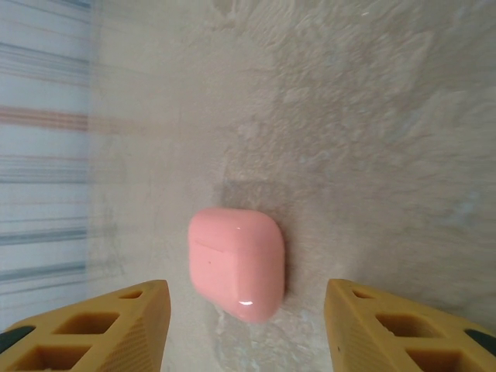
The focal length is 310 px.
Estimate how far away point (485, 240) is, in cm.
6.9
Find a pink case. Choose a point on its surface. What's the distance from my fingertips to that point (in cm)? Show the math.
Where the fingertips would meet: pixel (248, 294), depth ≈ 9.4 cm
Pink case: pixel (236, 244), depth ≈ 11.7 cm
Ahead = object depth − fingertip depth = 11.7 − 9.4 = 2.3 cm
Right of the fingertips ≈ -0.4 cm
Down from the fingertips ≈ -1.1 cm
Total distance = √(ahead² + right² + down²) = √(2.3² + (-0.4)² + (-1.1)²) = 2.6 cm
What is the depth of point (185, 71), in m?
0.204
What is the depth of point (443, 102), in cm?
7.6
